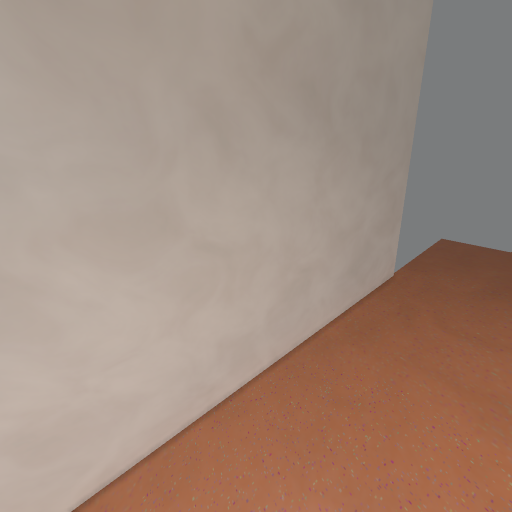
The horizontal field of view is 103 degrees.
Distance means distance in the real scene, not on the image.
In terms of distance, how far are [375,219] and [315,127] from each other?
0.96m

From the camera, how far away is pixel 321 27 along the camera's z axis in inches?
37.26

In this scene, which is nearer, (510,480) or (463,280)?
(510,480)

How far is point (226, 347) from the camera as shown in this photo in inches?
50.39

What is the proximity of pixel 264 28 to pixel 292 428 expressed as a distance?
2.00 metres

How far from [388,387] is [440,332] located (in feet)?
2.17

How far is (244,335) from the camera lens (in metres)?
1.33

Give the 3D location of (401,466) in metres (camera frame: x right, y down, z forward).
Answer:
(0.711, 1.029, 0.993)

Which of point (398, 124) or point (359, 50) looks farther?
point (398, 124)

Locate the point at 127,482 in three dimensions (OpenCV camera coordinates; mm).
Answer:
(-721, 1271, 1141)

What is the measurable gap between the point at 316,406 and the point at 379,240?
4.626 ft

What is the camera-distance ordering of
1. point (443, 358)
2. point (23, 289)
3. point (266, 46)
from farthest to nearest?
point (443, 358)
point (266, 46)
point (23, 289)

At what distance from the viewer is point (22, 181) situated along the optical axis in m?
0.63

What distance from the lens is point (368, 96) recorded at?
4.012ft

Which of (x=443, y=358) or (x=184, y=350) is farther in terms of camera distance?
(x=443, y=358)

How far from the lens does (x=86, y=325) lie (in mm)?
840

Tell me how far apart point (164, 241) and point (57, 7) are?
71.8 cm

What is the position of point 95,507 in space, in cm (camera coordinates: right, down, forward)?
(-85.1, 133.4, 107.8)

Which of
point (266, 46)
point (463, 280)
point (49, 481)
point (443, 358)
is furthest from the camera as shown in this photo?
point (463, 280)

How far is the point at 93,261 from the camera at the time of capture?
0.78 metres

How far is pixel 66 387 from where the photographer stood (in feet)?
2.88

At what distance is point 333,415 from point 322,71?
1901 mm

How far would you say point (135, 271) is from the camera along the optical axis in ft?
2.86
